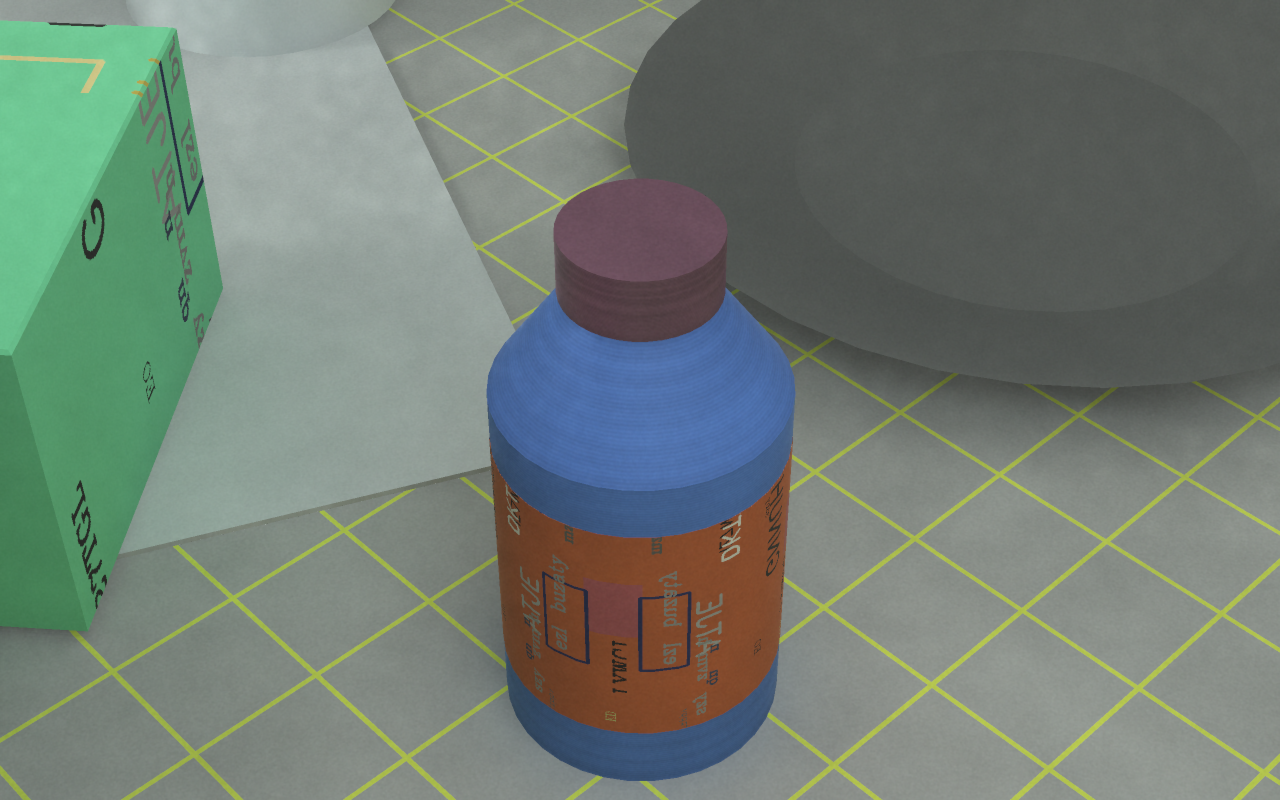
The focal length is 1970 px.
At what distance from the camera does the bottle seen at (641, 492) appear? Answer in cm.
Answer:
Roughly 34.1 centimeters from the viewpoint.
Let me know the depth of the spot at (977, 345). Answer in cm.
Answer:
It's about 47.3 centimeters away.
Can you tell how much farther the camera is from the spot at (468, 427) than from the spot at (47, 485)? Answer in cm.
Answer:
Just about 7.9 centimeters.
